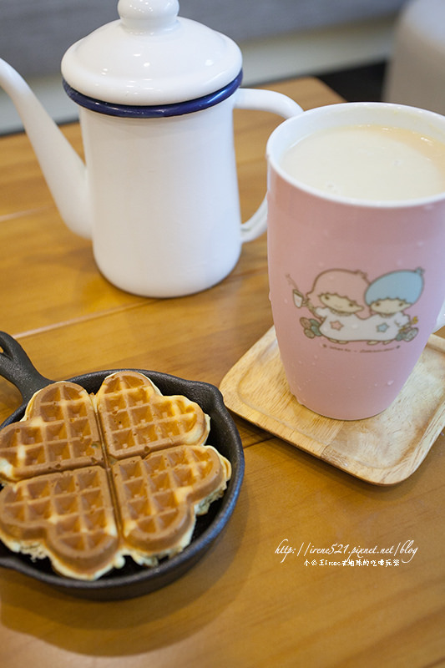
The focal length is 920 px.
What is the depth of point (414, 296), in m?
0.422
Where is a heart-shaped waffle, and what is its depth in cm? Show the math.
Location: (145, 417)
Edge pixels: (96, 403), (208, 433)
Apparent span = √((208 - 96)² + (433 - 403)²) = 116 px
Physical span ≈ 5.8 cm
Distance = focal length · physical span / apparent span = 920 · 5.8 / 116 = 46.0 cm
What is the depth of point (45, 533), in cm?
40.9
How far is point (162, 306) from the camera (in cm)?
57.3
